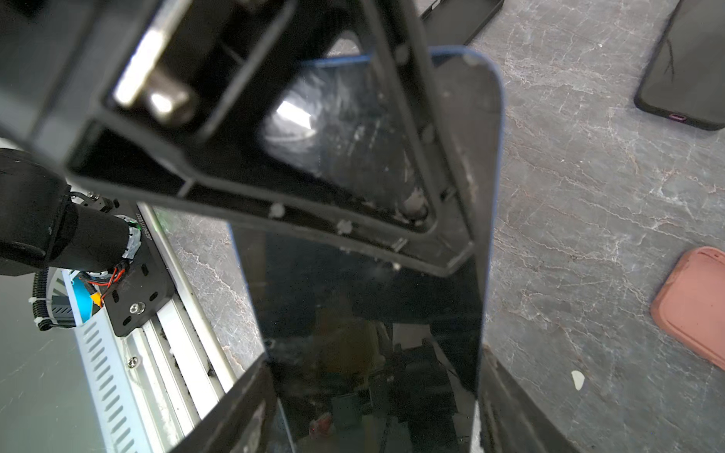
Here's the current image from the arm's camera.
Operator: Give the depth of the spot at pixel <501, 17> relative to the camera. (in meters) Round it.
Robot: Approximately 0.32 m.
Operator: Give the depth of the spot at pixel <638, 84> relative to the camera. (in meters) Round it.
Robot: Approximately 0.25 m.
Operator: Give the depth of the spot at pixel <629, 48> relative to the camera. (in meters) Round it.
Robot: Approximately 0.26 m.
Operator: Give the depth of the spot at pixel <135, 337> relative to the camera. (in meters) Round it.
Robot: Approximately 0.30 m.
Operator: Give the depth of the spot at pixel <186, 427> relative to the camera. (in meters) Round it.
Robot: Approximately 0.26 m.
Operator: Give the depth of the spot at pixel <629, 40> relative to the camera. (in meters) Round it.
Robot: Approximately 0.27 m.
